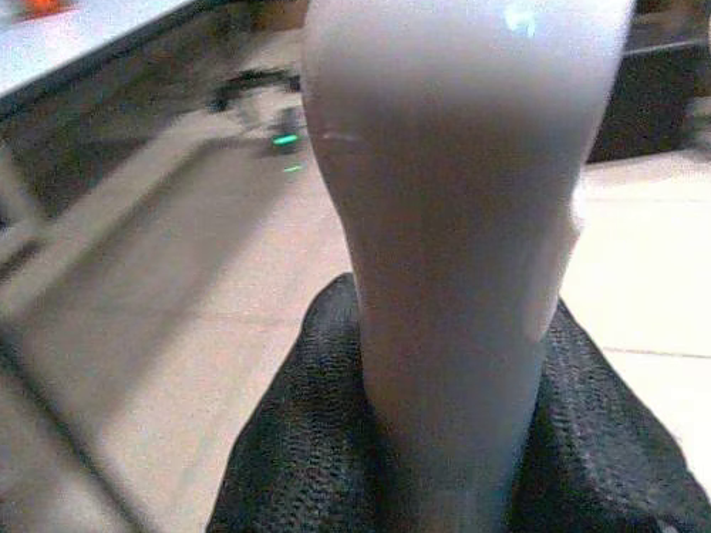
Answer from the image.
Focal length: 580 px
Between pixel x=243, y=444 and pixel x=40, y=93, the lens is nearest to pixel x=243, y=444.
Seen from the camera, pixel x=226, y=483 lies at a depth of 61 mm.
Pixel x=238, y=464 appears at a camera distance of 62 mm.
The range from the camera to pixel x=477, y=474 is 63 mm.
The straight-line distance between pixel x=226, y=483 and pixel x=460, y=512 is 26 mm.
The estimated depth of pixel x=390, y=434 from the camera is 63 mm.
